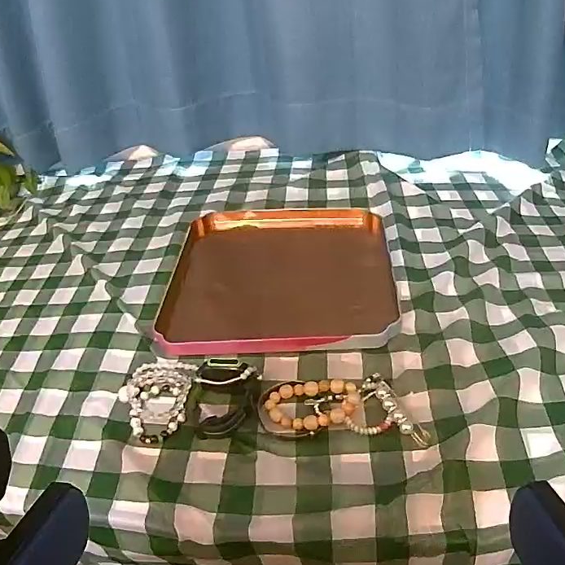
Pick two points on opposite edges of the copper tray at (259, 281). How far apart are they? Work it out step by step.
Real size ~ 25.8 cm
Edges: (168, 284), (392, 278)
Size in the image = sqrt((392 - 168)**2 + (284 - 278)**2) = 224 px
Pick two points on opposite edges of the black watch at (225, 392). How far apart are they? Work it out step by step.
Real size ~ 6.8 cm
Edges: (223, 437), (227, 357)
Size in the image = sqrt((227 - 223)**2 + (437 - 357)**2) = 80 px
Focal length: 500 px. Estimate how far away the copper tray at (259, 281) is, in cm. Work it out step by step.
Distance from the camera = focal length * real size / size in the image = 500 * 25.8 / 224 = 57.6 cm
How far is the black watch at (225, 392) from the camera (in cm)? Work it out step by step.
Distance from the camera = focal length * real size / size in the image = 500 * 6.8 / 80 = 42.5 cm
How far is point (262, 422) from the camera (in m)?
0.422
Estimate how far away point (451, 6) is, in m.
0.567
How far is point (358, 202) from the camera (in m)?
0.689
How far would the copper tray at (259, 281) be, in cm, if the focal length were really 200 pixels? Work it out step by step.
Distance from the camera = focal length * real size / size in the image = 200 * 25.8 / 224 = 23.0 cm
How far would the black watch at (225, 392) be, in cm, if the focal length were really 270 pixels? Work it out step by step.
Distance from the camera = focal length * real size / size in the image = 270 * 6.8 / 80 = 22.9 cm
